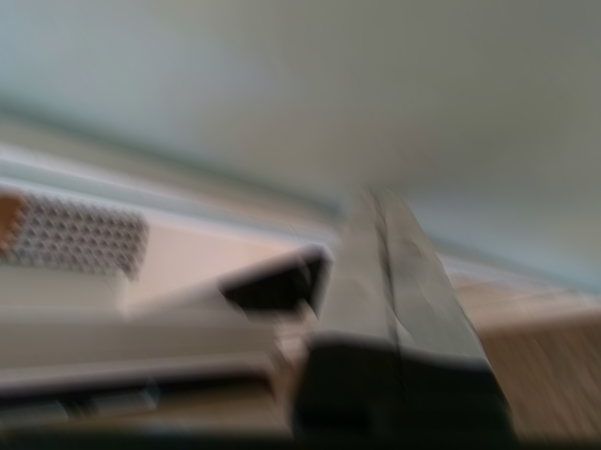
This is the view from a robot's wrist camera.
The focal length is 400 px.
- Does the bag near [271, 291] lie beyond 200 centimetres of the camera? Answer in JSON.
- {"result": false}
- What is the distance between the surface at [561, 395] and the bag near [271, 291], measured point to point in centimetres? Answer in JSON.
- {"result_cm": 70.0}
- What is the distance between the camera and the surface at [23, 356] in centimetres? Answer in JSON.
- {"result_cm": 79.0}
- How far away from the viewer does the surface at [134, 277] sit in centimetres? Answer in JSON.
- {"result_cm": 86.9}
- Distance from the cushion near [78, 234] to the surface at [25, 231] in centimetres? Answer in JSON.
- {"result_cm": 8.2}
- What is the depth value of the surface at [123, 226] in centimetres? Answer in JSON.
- {"result_cm": 86.2}
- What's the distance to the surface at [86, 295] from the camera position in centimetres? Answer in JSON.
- {"result_cm": 88.1}
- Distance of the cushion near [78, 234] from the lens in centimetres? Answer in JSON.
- {"result_cm": 81.2}
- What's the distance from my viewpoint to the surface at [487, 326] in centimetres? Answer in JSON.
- {"result_cm": 80.2}
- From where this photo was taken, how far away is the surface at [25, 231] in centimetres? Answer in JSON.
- {"result_cm": 76.2}
